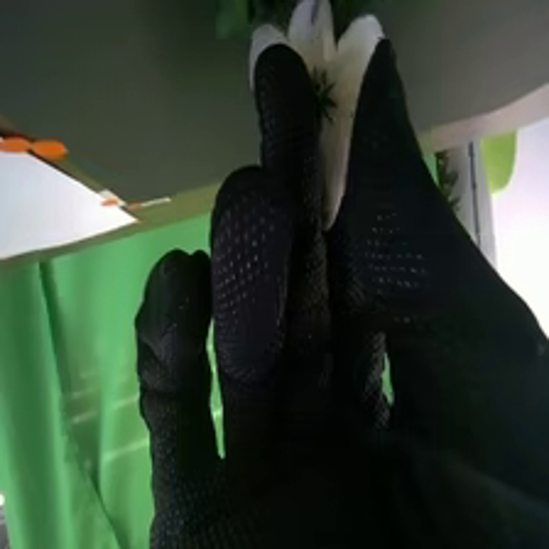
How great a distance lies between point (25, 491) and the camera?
1062 mm

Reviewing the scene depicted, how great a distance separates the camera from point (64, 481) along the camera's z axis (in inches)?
43.16

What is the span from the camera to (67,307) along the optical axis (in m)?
1.069

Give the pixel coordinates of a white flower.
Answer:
(349, 74)

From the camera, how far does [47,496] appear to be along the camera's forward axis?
3.546 feet

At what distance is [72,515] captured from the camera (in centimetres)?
110.2

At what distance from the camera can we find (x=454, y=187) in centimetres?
239.7

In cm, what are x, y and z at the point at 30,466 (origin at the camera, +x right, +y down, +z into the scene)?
(-95.7, 42.5, 106.6)

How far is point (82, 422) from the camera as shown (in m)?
1.086

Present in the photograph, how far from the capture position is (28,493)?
3.492ft

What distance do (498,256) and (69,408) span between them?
293.5cm

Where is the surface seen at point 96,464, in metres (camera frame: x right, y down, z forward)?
(-0.721, 0.432, 1.097)
